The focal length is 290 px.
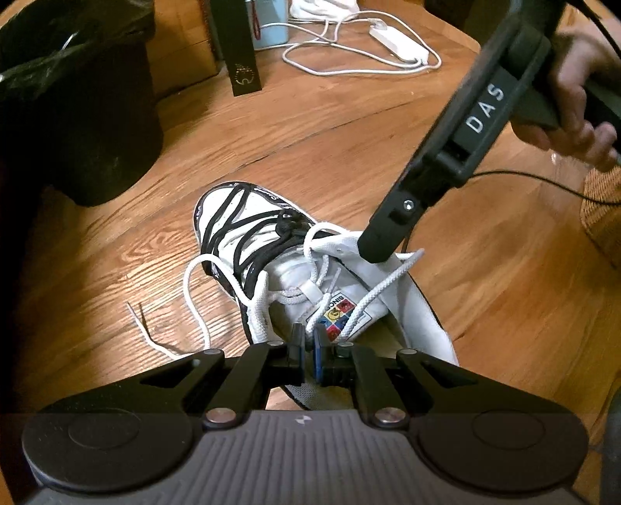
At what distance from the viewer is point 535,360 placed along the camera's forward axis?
8.64 inches

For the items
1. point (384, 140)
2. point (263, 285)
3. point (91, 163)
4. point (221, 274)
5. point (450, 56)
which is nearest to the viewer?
point (263, 285)

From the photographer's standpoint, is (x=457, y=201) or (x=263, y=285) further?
(x=457, y=201)

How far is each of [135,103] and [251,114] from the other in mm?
190

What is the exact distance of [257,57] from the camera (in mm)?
541

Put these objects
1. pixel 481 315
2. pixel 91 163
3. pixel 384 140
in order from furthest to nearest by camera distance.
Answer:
pixel 384 140
pixel 91 163
pixel 481 315

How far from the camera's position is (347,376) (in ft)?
0.34

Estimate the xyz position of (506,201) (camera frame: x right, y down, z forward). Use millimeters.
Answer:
(269, -79, 317)

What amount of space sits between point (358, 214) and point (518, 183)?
26.3 cm

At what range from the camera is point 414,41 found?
0.52 m

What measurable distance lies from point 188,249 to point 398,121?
354 mm

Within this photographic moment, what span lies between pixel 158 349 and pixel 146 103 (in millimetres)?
321

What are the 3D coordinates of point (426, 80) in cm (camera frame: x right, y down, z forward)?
(24.3, -36.4, 47.0)

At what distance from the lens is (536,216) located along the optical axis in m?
0.30

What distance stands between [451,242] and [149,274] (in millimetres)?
338

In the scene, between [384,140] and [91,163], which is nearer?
[91,163]

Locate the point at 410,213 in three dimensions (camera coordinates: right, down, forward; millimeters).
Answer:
(51, -22, 134)

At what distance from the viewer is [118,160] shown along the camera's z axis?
312 millimetres

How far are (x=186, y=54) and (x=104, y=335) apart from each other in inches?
20.49

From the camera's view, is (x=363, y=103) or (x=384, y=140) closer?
(x=384, y=140)

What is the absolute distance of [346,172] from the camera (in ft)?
1.13

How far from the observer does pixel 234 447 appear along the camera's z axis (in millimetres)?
46

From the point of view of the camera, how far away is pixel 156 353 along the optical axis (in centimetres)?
24.9
